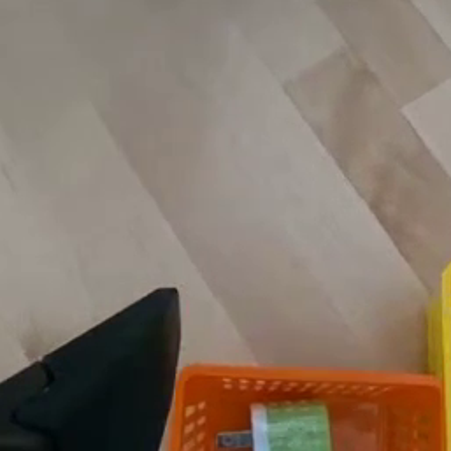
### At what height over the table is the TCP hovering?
Around 18.5 cm.

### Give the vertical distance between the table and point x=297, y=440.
Around 3.3 cm.

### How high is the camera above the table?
Around 29.5 cm.

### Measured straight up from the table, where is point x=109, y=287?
Around 0.0 cm.

